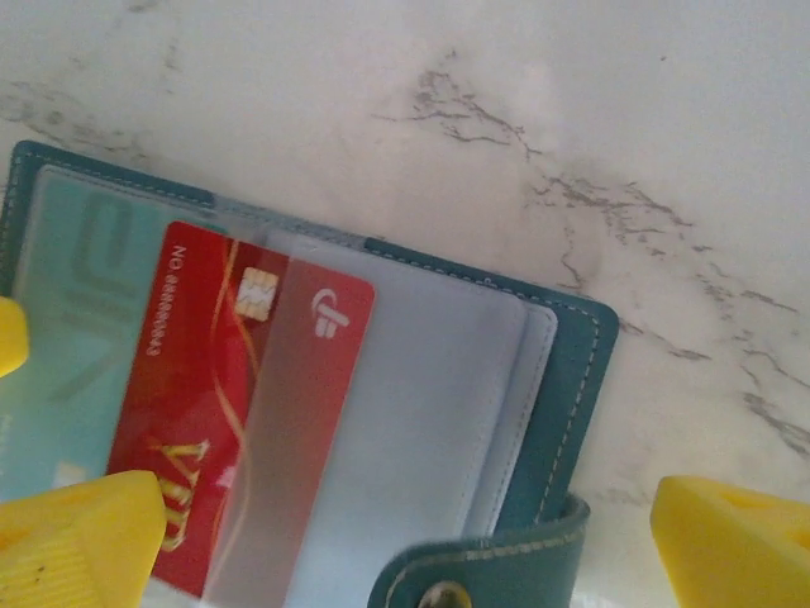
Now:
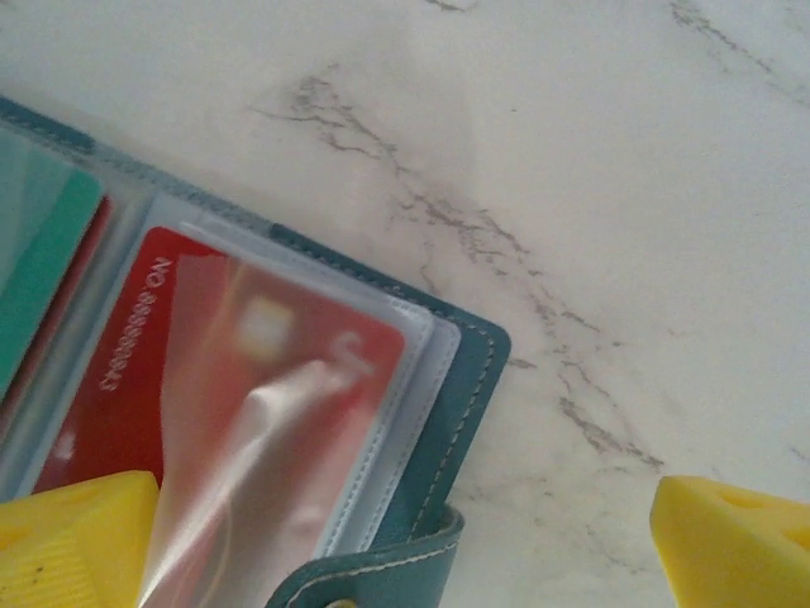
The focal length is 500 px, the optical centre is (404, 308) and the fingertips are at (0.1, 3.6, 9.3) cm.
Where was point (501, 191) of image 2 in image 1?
[653, 158]
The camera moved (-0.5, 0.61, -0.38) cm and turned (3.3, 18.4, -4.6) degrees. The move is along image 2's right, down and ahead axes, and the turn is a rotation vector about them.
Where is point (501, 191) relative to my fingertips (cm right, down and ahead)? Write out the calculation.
Match in image 1: (653, 158)
Lens distortion: small
Corrected for the turn = (653, 158) rotated by (-3.3, -18.4, 4.6) degrees = (482, 214)
Disparity in y = 214 − 191 = 23 px
Pixels from centre = 214 − 308 = -94 px
Depth = (focal length × move down − pixels from centre × move ahead) / disparity = (500 × 0.61 − (-94) × (-0.38)) / 23 = (305 − 35.72) / 23 = 269.28 / 23 = 11.7 cm
Right of the camera = (x − centre x) × depth / focal length = (501 − 404) × 11.7 / 500 = 2.3 cm
Down from the camera = (y − centre y) × depth / focal length = (191 − 308) × 11.7 / 500 = -2.7 cm
Offset = (right, down, depth) − fingertips = (2.3, -2.7, 11.7) − (0.1, 3.6, 9.3) = (2.2, -6.3, 2.4) cm
Between the fingers? no
